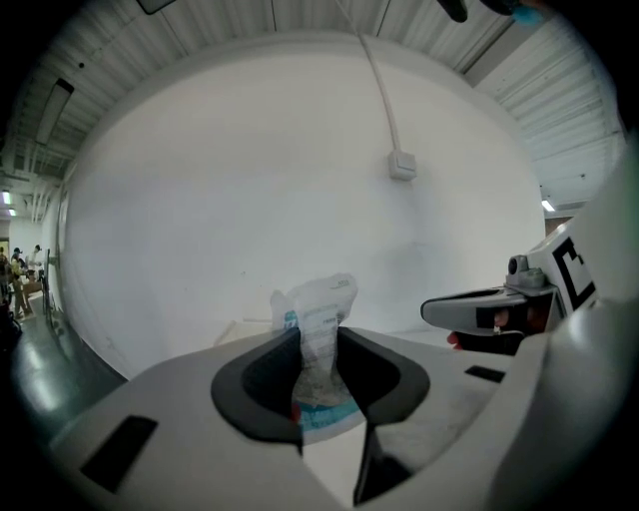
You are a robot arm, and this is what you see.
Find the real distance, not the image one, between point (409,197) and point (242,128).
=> approx. 26.1 inches
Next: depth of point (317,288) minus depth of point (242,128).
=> approx. -12.5 inches
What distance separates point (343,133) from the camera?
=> approx. 17.5 inches
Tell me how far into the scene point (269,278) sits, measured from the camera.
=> approx. 17.7 inches
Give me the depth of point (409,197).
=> approx. 18.3 inches
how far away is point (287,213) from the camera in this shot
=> approx. 17.6 inches
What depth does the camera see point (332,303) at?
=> approx. 4.1 inches
